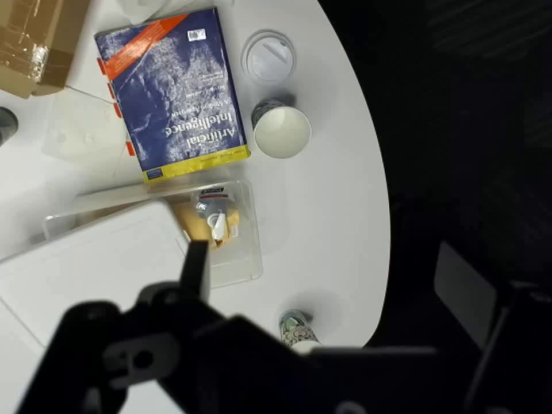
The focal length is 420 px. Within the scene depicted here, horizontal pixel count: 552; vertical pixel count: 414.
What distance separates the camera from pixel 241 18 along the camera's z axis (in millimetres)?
662

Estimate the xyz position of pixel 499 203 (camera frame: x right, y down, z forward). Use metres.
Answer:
(1.007, -0.017, 2.002)

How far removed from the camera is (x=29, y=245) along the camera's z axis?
745mm

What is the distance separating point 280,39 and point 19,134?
451 mm

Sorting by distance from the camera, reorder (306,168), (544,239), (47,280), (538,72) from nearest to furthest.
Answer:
(47,280)
(306,168)
(538,72)
(544,239)

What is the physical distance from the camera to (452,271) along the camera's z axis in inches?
5.93

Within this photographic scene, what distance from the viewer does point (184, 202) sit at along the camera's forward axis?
760mm

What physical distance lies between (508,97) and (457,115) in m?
0.212

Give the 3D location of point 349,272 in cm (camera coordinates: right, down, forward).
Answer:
(16.2, 14.7, 95.7)

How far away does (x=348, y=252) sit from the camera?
36.61 inches

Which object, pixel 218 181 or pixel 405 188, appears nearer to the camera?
pixel 218 181

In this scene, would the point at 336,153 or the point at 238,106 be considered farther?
the point at 336,153

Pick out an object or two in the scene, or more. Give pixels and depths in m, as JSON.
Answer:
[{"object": "white lid", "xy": [95, 276], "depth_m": 0.660}, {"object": "container", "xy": [242, 267], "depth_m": 0.811}]

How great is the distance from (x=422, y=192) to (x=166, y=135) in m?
1.472

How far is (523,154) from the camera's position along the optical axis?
1911 mm

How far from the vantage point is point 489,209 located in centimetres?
200.8

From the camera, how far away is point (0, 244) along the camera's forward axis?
0.733 metres

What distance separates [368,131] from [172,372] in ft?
2.456
